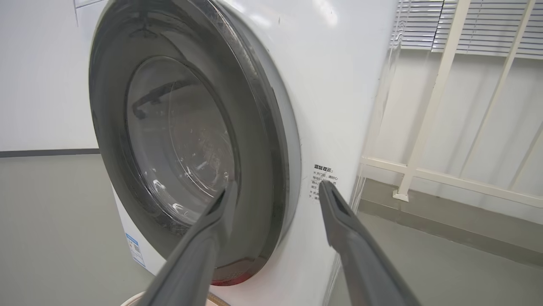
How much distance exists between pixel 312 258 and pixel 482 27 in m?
1.184

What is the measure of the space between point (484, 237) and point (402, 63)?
0.863 m

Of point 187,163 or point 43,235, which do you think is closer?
point 187,163

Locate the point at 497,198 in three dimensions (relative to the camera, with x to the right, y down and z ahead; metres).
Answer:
(1.143, 0.141, 0.979)

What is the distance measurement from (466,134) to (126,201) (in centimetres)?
138.4

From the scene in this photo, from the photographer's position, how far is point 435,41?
0.892 m

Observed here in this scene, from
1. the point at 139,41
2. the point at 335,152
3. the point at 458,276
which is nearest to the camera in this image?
the point at 335,152

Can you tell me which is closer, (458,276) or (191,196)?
(191,196)

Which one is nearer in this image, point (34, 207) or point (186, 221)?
point (186, 221)

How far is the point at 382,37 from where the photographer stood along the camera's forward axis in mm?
181

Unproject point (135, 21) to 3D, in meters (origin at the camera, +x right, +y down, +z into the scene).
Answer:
(-0.185, -0.206, 0.279)

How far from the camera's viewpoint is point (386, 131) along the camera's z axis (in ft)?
3.613

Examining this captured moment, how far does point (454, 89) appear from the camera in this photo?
933mm

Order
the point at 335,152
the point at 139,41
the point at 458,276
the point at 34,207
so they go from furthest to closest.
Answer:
the point at 34,207, the point at 458,276, the point at 139,41, the point at 335,152

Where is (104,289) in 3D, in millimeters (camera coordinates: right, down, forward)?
(-493, 355, 605)

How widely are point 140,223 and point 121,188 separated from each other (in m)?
0.092

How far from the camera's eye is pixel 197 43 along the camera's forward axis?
0.239 metres

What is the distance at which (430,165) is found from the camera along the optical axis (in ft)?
3.506

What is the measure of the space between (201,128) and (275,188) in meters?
0.223

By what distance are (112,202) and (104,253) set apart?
0.363 m

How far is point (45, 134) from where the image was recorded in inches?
55.58

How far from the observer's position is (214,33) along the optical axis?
21.8 cm

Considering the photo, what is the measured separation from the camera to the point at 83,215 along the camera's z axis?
90.8cm
